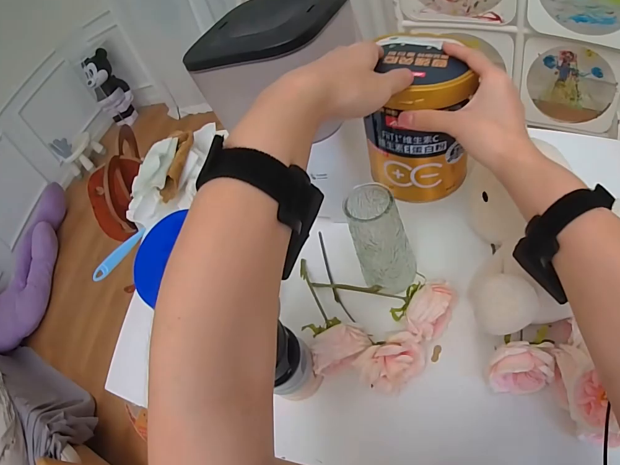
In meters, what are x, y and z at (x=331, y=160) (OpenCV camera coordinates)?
(0.026, -0.095, 0.500)

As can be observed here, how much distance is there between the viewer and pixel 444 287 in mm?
428

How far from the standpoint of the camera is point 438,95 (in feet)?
1.058

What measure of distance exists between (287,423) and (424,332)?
21.3 centimetres

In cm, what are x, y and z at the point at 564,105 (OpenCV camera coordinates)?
(108.3, -61.6, 135.5)

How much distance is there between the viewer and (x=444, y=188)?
17.55 inches

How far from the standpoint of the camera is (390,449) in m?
0.377

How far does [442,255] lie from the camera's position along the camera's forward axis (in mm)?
496

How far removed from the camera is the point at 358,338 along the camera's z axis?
0.431m

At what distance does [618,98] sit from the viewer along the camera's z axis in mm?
1126

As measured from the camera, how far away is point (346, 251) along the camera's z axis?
564 mm

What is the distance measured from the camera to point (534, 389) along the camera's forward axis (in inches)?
13.91

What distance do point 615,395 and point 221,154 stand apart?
286 millimetres

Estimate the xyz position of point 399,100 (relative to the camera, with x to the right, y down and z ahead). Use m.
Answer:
(0.079, -0.127, 0.338)
